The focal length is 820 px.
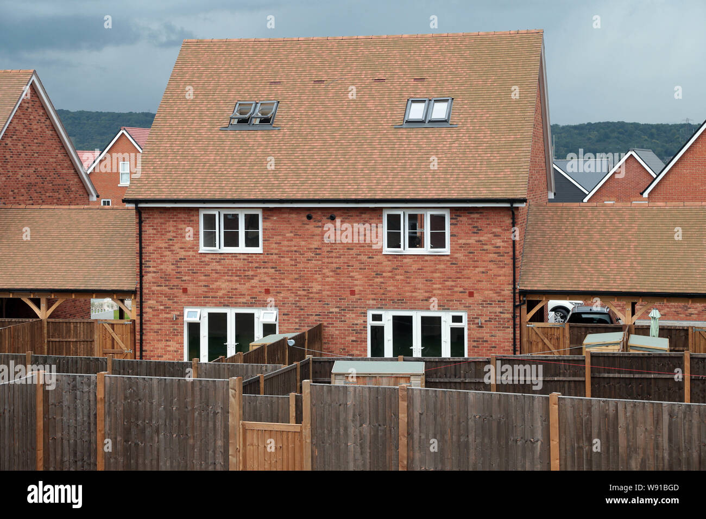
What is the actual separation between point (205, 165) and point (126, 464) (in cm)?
1276

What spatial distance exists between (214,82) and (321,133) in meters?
4.66

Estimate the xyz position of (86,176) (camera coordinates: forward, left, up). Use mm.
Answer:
(32312, 10521, 3286)

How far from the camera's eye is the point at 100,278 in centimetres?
2380

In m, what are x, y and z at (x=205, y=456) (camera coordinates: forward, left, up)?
(12.56, 2.26, -3.02)

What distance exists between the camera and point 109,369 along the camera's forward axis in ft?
50.4

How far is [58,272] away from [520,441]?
55.3 ft

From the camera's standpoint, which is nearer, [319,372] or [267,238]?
[319,372]

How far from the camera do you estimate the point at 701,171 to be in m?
35.3

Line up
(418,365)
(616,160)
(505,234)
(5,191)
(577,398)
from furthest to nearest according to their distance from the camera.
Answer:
1. (616,160)
2. (5,191)
3. (505,234)
4. (418,365)
5. (577,398)

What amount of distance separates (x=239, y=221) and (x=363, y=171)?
3.80 m

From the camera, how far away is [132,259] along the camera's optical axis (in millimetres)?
24422

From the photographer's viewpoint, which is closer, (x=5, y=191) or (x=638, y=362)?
(x=638, y=362)

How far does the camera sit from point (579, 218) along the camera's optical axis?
24.0 metres

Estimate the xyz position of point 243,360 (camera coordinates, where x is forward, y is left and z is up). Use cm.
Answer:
(1605, 215, -198)

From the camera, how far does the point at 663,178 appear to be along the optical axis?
36000mm

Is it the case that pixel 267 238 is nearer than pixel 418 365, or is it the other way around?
pixel 418 365

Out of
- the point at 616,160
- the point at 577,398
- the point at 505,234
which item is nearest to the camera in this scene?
the point at 577,398

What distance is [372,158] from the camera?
2352 centimetres

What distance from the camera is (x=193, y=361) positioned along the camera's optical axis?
49.4ft

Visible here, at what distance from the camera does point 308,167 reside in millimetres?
23547

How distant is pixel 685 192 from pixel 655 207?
1310cm

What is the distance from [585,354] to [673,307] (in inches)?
563
